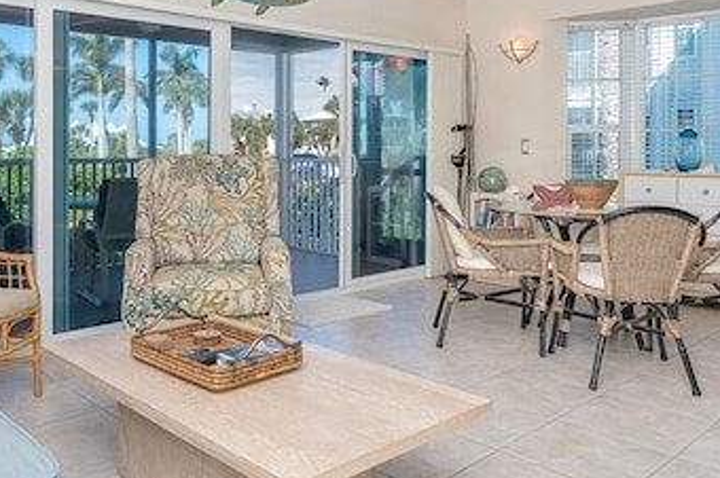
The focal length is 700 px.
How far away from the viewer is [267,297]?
3465mm

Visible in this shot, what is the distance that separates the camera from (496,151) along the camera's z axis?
646cm

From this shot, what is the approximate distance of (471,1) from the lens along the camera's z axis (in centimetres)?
648

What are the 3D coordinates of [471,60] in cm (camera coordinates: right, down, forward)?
(101, -167, 654)

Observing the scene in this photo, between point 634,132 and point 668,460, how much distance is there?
13.3 ft

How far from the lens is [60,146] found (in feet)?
12.8

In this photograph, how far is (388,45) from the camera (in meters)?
5.81

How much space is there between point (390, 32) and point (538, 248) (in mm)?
2521

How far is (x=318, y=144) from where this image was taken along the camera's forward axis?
5.55 metres

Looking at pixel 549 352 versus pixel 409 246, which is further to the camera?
pixel 409 246

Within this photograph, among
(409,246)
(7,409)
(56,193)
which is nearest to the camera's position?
(7,409)

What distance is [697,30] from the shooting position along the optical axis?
19.4ft

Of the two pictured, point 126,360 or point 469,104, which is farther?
point 469,104

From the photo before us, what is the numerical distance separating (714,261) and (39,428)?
3400mm

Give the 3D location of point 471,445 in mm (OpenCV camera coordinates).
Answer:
(412, 780, 2809)

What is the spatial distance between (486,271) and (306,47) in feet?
7.57

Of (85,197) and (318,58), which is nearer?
(85,197)

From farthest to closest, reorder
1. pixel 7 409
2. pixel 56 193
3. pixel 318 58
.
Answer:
pixel 318 58 > pixel 56 193 > pixel 7 409

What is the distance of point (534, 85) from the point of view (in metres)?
6.17

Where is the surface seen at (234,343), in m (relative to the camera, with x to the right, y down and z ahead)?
(-0.45, 0.37, 2.48)

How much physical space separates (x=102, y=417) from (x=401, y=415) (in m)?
1.59

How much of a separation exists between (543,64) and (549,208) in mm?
2047

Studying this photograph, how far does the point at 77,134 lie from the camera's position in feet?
13.1
